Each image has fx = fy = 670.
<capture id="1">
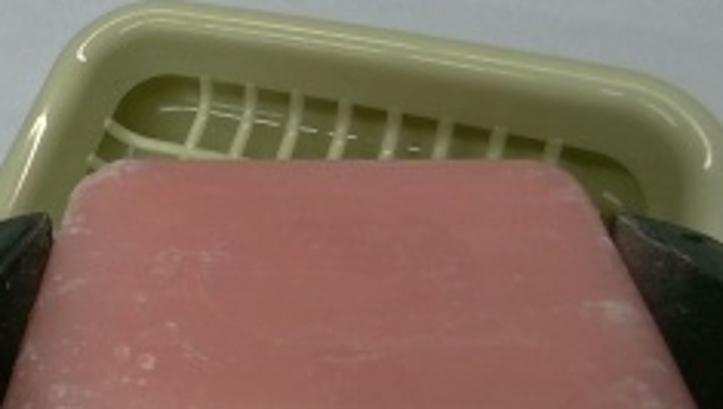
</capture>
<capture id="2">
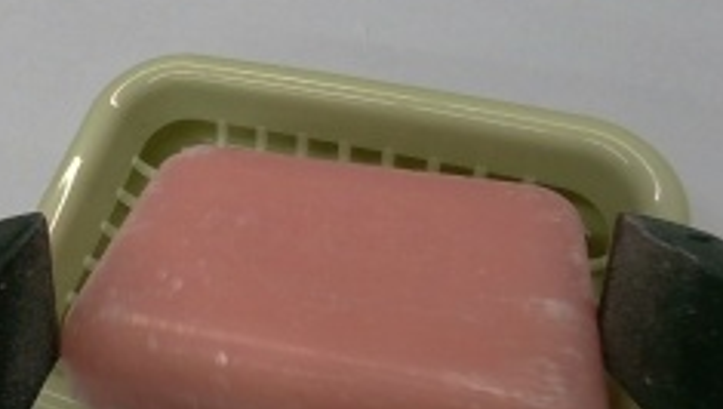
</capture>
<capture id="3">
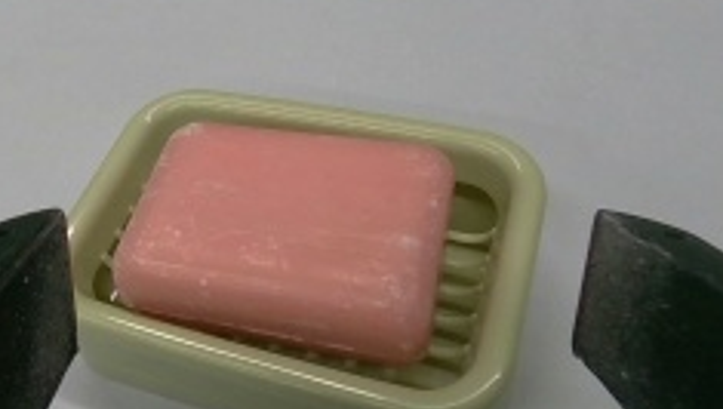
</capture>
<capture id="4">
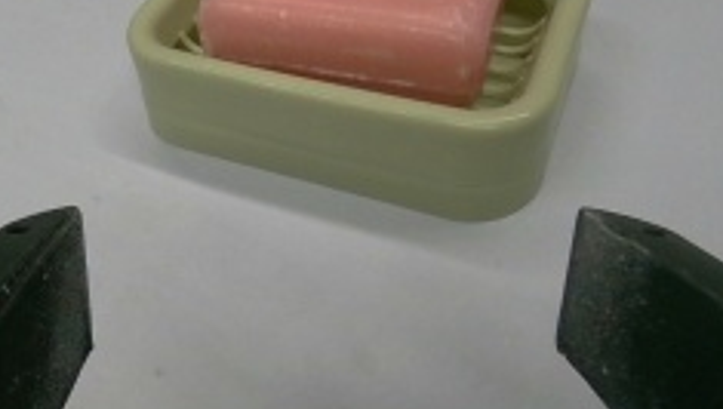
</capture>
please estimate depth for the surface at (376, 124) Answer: 0.169 m
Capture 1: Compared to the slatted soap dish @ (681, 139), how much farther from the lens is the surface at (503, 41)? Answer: 0.049 m
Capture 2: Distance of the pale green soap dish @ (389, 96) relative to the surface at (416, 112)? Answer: 0.007 m
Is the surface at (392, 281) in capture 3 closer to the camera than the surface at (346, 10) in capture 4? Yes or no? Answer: Yes
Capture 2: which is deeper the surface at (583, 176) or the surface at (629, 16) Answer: The surface at (629, 16)
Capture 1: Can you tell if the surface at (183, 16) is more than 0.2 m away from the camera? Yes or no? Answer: No
